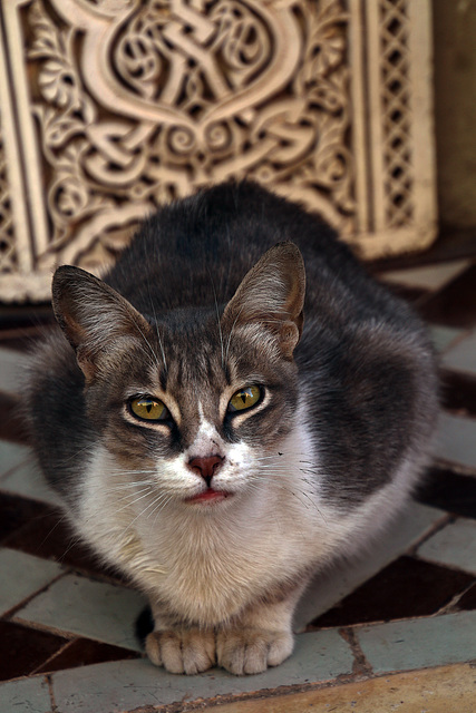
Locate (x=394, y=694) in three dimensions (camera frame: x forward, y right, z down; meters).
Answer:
(2.07, 0.32, 0.69)

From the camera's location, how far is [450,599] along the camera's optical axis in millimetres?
2375

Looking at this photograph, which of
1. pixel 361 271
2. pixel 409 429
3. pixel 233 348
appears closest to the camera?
pixel 233 348

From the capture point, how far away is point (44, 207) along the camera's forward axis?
394 cm

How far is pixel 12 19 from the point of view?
3.69 m

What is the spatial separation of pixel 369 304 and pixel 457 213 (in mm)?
1825

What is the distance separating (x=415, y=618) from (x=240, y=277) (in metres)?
0.90

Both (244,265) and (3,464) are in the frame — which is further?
(3,464)

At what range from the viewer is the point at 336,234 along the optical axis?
3.10 m

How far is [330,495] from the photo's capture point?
88.6 inches

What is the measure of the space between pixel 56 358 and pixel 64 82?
1.62 m

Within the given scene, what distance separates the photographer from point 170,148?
3.97 metres

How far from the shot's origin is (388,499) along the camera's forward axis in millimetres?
2498

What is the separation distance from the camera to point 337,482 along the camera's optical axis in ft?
7.43

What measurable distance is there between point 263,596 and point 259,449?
0.42m

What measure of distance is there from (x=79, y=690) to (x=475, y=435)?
1.51 metres

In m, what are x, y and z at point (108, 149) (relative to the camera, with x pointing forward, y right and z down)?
(3.89, -0.49, -0.79)

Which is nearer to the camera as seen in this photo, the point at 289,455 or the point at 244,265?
the point at 289,455

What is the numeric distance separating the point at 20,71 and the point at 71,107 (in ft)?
0.73

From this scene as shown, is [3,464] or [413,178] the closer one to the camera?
[3,464]

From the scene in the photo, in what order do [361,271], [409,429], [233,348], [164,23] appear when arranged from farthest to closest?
[164,23]
[361,271]
[409,429]
[233,348]

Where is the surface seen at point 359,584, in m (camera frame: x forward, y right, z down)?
(2.47, 0.29, 0.55)

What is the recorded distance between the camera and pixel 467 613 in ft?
7.57
